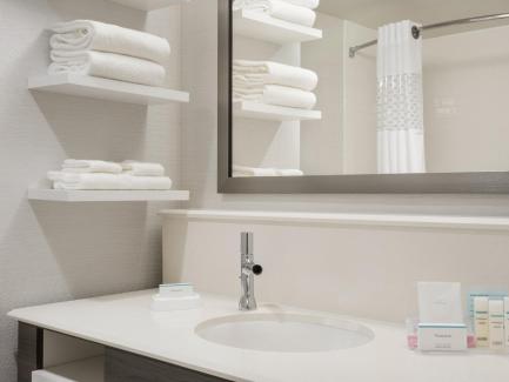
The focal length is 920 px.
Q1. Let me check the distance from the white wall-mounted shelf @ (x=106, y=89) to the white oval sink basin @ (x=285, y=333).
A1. 0.8 meters

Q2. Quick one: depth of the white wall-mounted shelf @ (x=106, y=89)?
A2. 2.3 meters

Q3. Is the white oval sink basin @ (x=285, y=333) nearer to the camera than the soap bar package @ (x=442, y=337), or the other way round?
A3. the soap bar package

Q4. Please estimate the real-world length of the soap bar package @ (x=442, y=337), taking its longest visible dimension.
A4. 0.1 meters

